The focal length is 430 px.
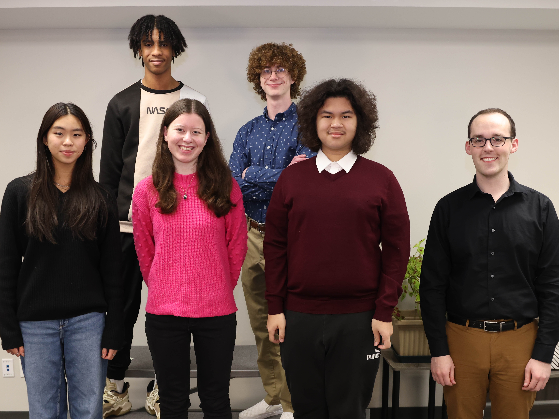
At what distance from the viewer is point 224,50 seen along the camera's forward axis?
2685mm

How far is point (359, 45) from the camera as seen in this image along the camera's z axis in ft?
8.92

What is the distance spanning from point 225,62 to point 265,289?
151cm

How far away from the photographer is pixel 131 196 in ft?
6.51

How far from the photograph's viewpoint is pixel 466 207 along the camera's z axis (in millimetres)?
1744

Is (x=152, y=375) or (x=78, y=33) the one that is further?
(x=78, y=33)

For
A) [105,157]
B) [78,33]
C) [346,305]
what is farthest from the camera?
[78,33]

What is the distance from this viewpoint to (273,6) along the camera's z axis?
2.31 meters

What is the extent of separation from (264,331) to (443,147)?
5.46 feet

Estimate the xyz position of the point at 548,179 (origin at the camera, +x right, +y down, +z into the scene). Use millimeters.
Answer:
(1760, -194, 2847)

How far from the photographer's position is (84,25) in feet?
8.52

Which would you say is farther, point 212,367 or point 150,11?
point 150,11

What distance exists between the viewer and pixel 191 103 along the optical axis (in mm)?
1698

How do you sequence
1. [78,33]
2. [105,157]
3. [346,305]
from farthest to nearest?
[78,33], [105,157], [346,305]

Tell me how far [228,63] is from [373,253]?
1.70m

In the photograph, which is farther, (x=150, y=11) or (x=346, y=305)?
(x=150, y=11)

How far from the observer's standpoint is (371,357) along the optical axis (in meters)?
1.53

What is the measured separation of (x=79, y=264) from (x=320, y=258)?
2.88ft

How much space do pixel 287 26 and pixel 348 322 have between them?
192 cm

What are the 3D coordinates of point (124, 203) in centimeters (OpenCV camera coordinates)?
(-72, -3, 199)

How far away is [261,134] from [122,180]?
2.24ft

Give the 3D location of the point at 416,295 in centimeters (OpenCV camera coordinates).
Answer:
(77, 48, 243)

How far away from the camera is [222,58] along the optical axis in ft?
8.83
